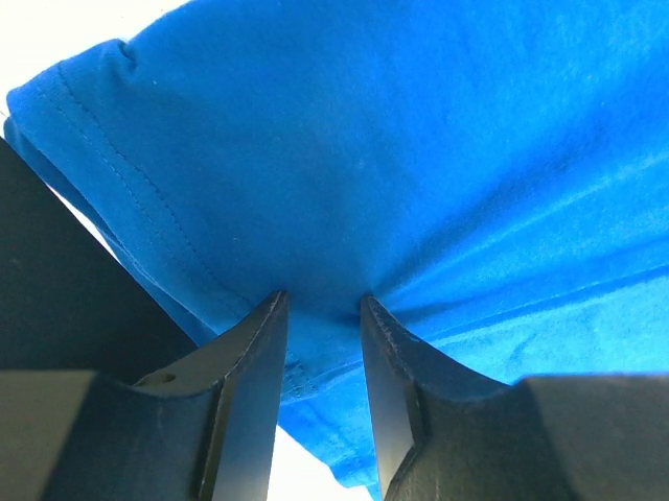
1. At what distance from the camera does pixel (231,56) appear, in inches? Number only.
3.8
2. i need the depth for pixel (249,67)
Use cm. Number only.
9.7
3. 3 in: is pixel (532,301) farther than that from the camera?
Yes.
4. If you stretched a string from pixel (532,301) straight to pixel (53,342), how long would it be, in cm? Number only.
14.6
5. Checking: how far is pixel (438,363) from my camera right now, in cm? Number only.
8.4
